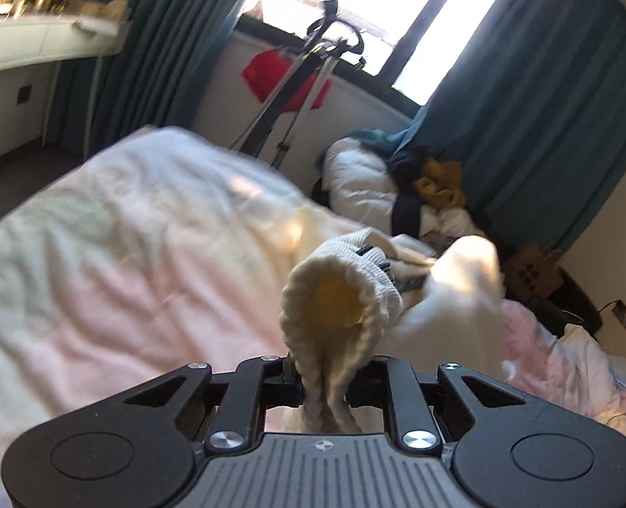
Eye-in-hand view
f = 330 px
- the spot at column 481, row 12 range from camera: 137 cm
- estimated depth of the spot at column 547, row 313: 112 cm
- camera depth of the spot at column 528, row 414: 6 cm
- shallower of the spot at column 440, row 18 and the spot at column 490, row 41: the spot at column 490, row 41
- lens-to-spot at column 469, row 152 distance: 163 cm
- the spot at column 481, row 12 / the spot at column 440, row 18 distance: 28 cm
